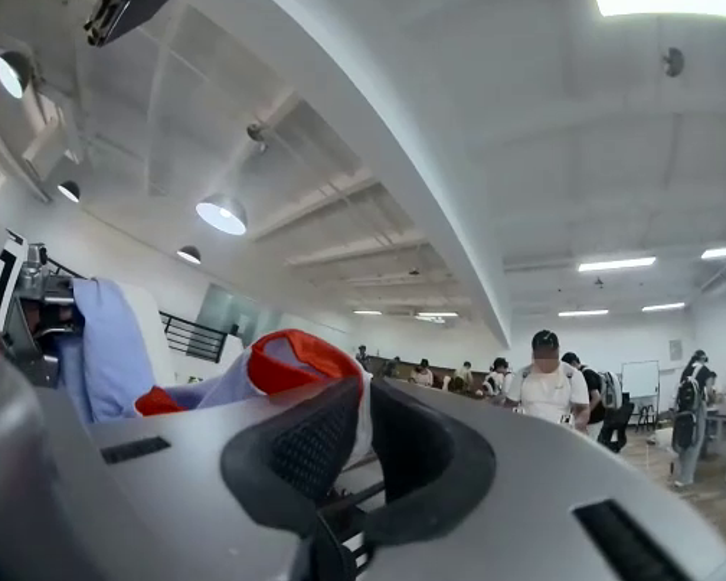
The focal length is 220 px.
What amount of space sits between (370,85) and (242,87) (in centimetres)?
228.1

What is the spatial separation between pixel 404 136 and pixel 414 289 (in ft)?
17.70

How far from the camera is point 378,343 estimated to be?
6991 millimetres

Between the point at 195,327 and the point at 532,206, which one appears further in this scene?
the point at 195,327

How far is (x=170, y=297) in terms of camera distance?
423.5 centimetres

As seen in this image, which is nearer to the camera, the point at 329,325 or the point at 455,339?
the point at 455,339

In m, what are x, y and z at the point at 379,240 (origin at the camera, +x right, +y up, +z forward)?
(0.332, 1.014, 4.265)

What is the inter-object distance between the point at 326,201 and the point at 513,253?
3638 millimetres

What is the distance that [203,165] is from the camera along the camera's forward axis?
2922mm

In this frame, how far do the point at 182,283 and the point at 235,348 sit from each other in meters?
2.07

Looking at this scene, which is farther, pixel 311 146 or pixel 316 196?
pixel 316 196

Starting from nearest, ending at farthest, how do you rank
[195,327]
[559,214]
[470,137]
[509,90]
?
[509,90] → [470,137] → [559,214] → [195,327]

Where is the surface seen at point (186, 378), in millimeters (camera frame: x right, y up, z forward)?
(-4405, -2273, 4444)

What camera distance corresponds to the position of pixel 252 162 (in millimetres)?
2861

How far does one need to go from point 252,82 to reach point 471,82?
2290 mm

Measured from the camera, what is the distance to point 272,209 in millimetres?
4094

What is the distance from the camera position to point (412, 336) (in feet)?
21.68

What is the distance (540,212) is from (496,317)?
1.76 m

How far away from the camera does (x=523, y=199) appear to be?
2.49 m

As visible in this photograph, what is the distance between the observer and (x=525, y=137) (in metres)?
1.69

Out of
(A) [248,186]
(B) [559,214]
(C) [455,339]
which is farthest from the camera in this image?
(C) [455,339]

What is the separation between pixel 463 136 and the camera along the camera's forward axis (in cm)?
192.8

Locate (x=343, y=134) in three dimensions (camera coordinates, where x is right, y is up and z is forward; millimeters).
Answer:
(-85, 641, 765)
